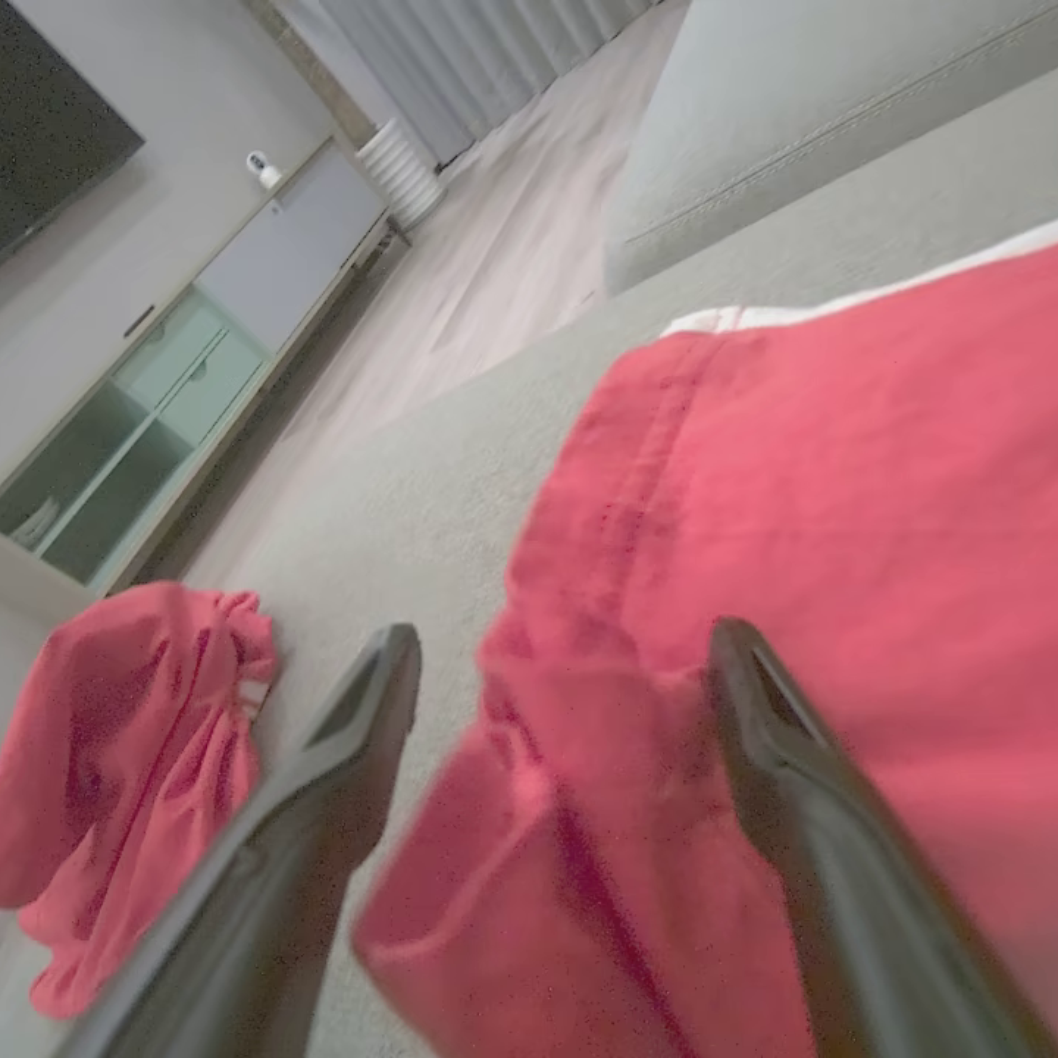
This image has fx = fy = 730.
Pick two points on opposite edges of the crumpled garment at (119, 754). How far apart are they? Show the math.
Real size ≈ 16.2 cm
Opposite edges: (5, 910), (239, 592)
Apparent size = sqrt((239 - 5)^2 + (910 - 592)^2) = 395 px
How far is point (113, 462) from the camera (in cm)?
199.9
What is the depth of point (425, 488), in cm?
36.1
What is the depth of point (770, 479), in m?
0.12
